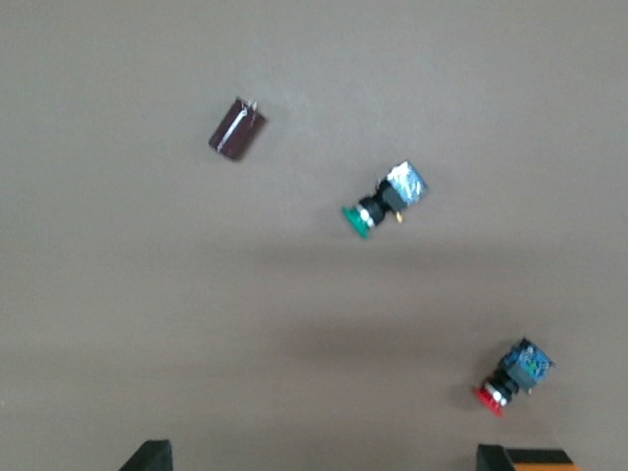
- Camera distance of the spot at pixel [294, 241]? [cm]
= 51.8
- Let me know the depth of the spot at pixel [8, 133]. [cm]
= 52.7
- Report the depth value at the spot at pixel [583, 323]. [cm]
= 50.5
- Please tell me the depth of the spot at pixel [27, 174] as seen from the camera. [cm]
= 53.1
- In three-dimensional space, how far apart are the spot at pixel [294, 241] and the spot at pixel [27, 174]? [cm]
= 26.7
- What is the distance between the camera and the spot at pixel [617, 414]? [cm]
= 51.4
- How far from the spot at pixel [583, 323] is the spot at pixel [617, 414]? [cm]
= 11.2
